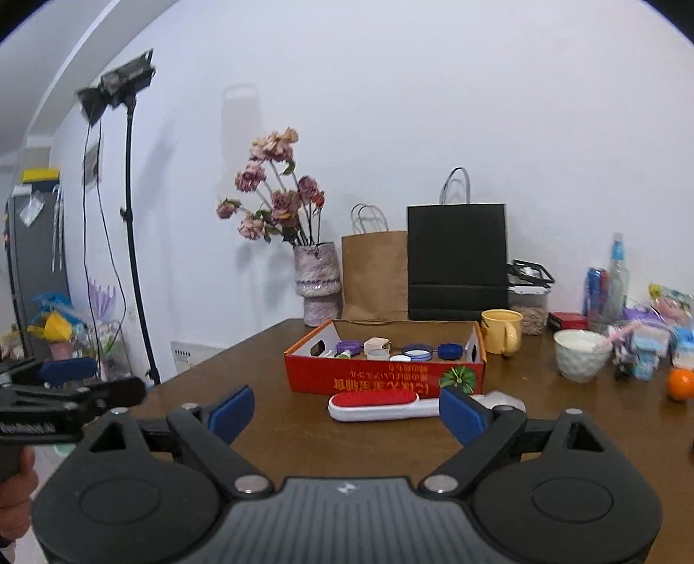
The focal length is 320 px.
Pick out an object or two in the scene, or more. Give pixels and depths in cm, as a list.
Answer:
- white bowl (581, 354): 43.3 cm
- purple lid (349, 345): 70.3 cm
- brown paper bag (374, 275): 88.2 cm
- light stand (132, 242): 89.3 cm
- yellow mug (500, 332): 61.2 cm
- white plug adapter (376, 345): 66.4 cm

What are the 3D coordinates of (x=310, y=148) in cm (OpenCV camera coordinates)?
(-12.1, -52.4, 92.7)

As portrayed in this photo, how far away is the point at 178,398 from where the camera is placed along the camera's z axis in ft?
1.754

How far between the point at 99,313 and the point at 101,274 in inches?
11.52

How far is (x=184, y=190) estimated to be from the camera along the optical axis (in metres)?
1.179

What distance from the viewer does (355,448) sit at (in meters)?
0.386

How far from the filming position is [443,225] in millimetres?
740

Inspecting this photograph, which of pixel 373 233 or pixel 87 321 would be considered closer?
pixel 373 233

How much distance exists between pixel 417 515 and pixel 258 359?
70.6cm

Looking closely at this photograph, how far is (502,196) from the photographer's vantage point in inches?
29.70

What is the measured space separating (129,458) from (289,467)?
337mm

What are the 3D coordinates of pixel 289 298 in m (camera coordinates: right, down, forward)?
(-0.204, -0.049, 1.097)

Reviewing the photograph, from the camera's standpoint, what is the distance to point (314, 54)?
82.9cm

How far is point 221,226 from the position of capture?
3.740 feet

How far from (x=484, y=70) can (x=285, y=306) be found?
100.3 centimetres

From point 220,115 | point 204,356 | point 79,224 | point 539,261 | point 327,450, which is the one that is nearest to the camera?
point 327,450

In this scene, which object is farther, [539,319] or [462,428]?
[539,319]

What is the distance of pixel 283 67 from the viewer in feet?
2.889
